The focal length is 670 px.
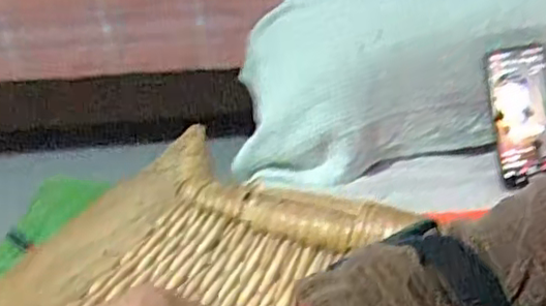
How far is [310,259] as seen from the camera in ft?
1.58

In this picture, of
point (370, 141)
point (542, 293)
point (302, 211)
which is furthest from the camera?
point (370, 141)

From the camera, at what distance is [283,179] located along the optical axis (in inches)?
32.50

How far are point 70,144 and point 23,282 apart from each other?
138.7cm

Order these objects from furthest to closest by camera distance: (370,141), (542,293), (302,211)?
(370,141) → (302,211) → (542,293)

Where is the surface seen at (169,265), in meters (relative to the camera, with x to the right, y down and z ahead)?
(-0.078, 0.084, 0.506)

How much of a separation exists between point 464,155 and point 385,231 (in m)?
0.42

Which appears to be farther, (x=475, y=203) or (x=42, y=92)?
(x=42, y=92)

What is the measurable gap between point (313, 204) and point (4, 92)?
1.38 metres

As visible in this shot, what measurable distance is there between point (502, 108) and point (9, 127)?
1.34 metres

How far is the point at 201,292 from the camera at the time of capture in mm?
499

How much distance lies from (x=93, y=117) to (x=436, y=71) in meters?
1.13

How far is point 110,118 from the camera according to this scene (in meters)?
1.74

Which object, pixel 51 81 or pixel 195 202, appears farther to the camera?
pixel 51 81

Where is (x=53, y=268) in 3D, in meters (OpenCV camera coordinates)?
(-0.162, 0.085, 0.493)

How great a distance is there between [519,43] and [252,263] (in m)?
0.47

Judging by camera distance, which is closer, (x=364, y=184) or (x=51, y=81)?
(x=364, y=184)

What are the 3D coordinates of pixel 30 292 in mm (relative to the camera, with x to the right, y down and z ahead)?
(-173, 99, 477)

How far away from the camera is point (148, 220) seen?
52.6 centimetres

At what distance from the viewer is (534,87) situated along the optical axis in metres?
0.79

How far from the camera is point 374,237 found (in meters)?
0.46

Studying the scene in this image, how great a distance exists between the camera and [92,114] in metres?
1.71

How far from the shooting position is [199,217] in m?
0.52
